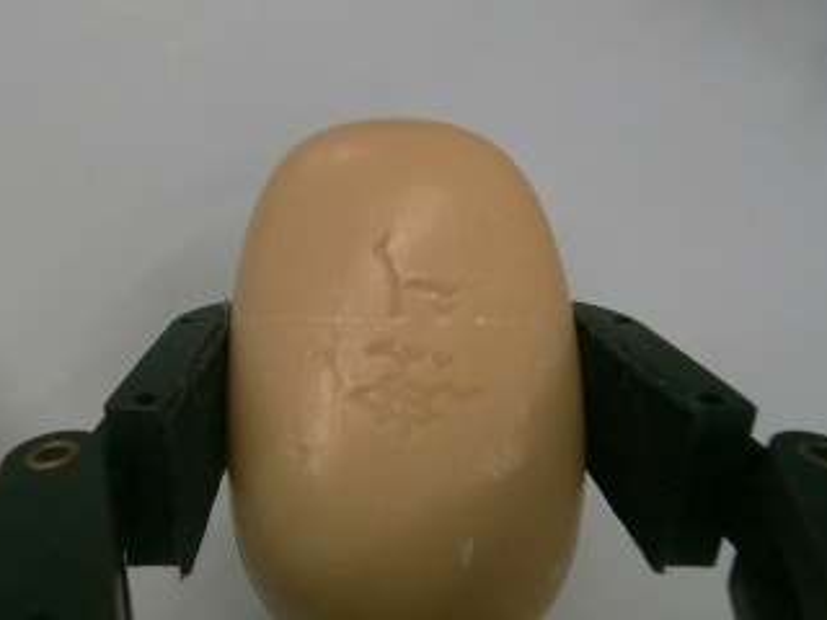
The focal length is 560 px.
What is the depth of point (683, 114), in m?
0.204
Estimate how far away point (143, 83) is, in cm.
21.8
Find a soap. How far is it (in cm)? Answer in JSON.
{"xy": [409, 461], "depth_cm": 7.3}
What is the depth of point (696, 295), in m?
0.171
